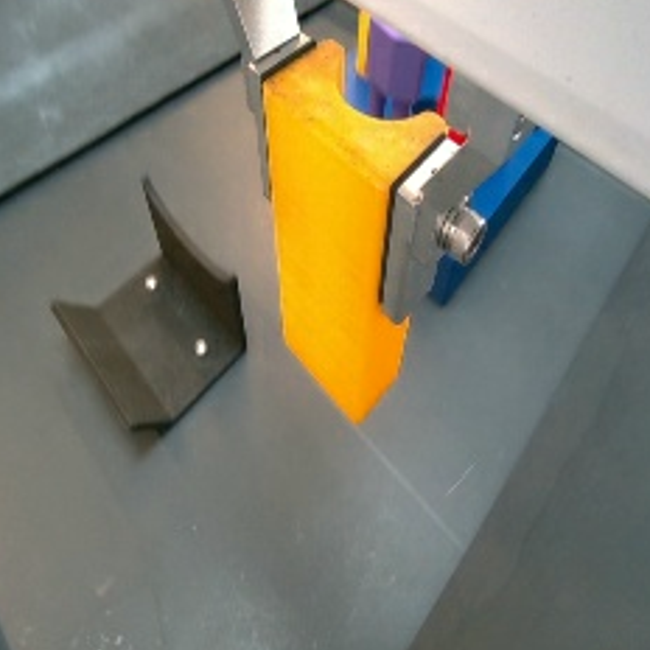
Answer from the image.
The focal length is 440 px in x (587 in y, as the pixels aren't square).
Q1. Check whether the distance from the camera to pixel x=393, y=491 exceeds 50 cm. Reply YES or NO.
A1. NO.

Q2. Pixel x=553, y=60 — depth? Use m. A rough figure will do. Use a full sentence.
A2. From where the picture was taken, pixel x=553, y=60 is about 0.07 m away.

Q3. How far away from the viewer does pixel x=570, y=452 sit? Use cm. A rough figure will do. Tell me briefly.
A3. The distance between the lens and pixel x=570, y=452 is 31 cm.

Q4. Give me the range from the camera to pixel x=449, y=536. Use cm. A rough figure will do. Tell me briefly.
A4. The range from the camera to pixel x=449, y=536 is 32 cm.

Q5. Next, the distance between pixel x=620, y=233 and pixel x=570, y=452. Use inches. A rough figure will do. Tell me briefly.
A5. Pixel x=620, y=233 and pixel x=570, y=452 sit about 10 in from each other.

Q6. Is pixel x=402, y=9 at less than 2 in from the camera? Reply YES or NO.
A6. NO.

